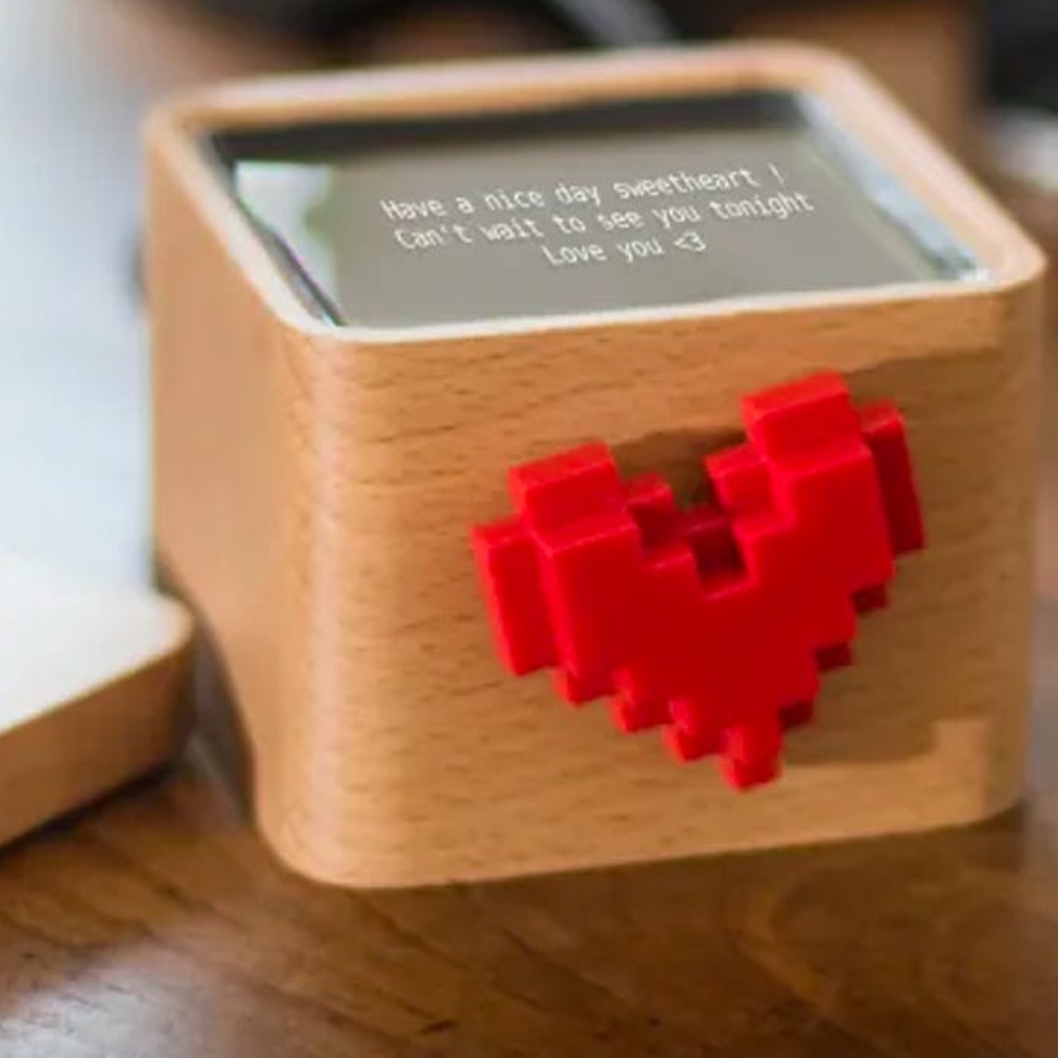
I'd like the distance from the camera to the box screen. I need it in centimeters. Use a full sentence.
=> The z-distance from the camera to the box screen is 65.8 centimeters.
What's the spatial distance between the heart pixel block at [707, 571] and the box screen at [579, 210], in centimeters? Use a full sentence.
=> Measured point to point, the heart pixel block at [707, 571] and the box screen at [579, 210] are 5.9 centimeters apart.
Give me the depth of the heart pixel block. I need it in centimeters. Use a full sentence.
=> In this image, the depth of the heart pixel block is roughly 62.5 centimeters.
